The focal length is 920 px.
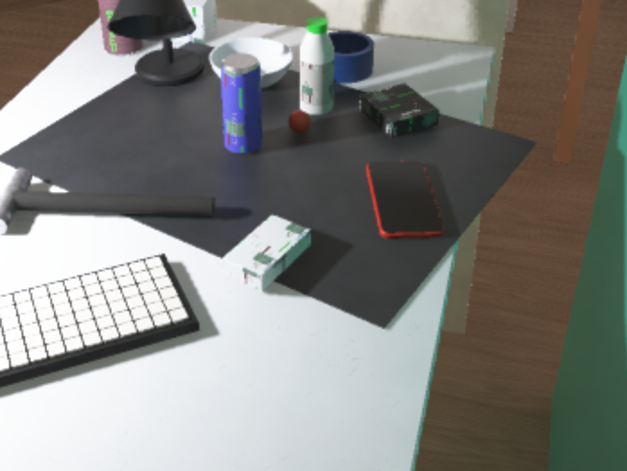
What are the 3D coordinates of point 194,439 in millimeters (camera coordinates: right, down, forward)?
(-113, 192, 878)

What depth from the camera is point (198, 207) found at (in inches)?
44.70

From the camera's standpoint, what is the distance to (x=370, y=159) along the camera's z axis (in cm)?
126.2

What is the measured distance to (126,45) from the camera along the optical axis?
59.03 inches

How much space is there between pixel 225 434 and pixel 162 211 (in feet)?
1.152

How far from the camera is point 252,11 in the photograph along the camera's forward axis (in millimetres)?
1787

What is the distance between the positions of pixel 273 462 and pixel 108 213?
43.4 cm

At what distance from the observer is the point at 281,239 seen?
1.078 meters

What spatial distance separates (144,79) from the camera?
142.3 cm

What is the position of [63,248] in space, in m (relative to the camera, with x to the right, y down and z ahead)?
(-0.304, 0.016, 1.102)

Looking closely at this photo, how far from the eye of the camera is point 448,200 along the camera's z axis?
1187mm

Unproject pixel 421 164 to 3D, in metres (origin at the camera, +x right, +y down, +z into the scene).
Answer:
(0.144, -0.096, 1.238)

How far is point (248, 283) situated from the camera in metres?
1.046

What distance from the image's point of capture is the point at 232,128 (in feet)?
4.073

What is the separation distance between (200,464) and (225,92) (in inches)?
21.19
